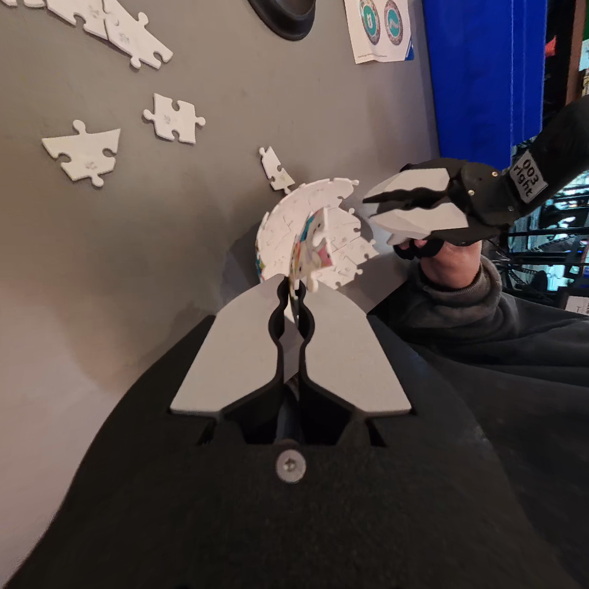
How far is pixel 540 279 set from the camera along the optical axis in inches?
115.13

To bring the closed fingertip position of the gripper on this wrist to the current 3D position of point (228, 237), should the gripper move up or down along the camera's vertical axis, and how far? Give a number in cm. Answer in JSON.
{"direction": "up", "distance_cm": 4.0}

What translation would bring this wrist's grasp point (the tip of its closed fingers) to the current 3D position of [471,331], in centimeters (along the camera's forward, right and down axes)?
(23.2, 27.0, 6.6)

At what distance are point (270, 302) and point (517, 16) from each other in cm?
69.2

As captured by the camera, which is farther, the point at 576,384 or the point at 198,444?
the point at 576,384

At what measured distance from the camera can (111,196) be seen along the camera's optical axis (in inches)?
6.46

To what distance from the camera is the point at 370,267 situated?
0.359 m

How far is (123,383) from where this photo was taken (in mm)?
180

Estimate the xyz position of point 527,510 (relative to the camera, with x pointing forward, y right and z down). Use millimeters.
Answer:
(220, 207, 192)

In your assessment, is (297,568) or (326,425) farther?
(326,425)

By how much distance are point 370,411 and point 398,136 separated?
1.376 ft

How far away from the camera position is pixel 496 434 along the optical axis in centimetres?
26.5

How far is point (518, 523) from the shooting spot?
4.5cm

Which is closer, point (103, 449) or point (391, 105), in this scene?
point (103, 449)

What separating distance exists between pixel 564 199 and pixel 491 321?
4798 mm

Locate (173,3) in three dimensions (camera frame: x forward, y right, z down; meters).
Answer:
(0.173, -0.085, -0.203)

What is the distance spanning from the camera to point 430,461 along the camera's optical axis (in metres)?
0.053

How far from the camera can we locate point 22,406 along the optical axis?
14.9 cm

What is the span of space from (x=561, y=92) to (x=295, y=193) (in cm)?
180.2

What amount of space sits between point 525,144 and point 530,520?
1.972 metres

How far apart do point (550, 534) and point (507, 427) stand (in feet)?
0.278

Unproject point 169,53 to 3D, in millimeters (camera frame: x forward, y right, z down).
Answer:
(172, -87, -168)

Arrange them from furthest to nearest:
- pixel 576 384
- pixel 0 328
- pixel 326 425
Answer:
1. pixel 576 384
2. pixel 0 328
3. pixel 326 425

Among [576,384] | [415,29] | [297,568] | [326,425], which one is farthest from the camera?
[415,29]

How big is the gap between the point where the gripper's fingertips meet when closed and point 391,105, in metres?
0.350

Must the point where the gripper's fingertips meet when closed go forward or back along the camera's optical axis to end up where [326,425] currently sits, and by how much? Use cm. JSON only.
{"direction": "back", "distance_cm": 7.0}

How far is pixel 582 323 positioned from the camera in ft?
1.113
